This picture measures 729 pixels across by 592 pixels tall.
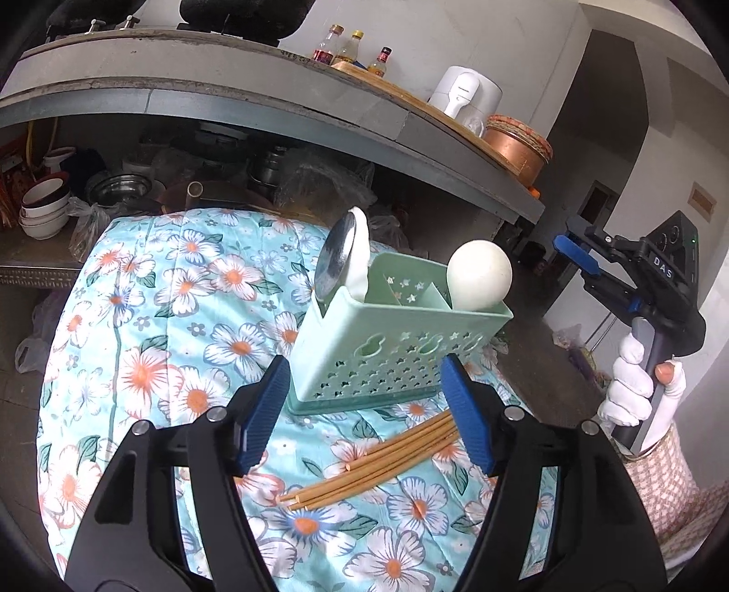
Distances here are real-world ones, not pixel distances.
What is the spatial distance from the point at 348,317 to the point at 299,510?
0.500 ft

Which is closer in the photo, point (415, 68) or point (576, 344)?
point (415, 68)

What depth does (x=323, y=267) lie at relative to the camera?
0.20 m

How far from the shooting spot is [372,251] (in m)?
0.50

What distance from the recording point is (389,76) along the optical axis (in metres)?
0.79

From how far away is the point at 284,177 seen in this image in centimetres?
58.7

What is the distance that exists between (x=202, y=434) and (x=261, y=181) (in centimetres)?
84.3

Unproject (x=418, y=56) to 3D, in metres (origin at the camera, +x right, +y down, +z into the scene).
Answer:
(0.199, -0.878, 0.767)

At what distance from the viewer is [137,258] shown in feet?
0.85

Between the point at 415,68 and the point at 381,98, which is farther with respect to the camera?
the point at 415,68

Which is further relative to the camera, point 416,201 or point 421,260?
point 416,201

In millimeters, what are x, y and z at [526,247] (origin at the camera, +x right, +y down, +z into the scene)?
(2755, -723, 4192)

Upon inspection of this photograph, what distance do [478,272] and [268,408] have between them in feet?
0.61

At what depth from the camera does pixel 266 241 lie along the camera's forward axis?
37.9 cm

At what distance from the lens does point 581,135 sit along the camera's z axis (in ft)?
10.31

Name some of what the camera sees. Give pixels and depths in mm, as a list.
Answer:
- chopsticks [374, 460]: 213 mm
- floral cloth [151, 319]: 207 mm
- green caddy [392, 351]: 209 mm

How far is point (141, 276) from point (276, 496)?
264 mm

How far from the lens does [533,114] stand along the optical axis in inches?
45.82
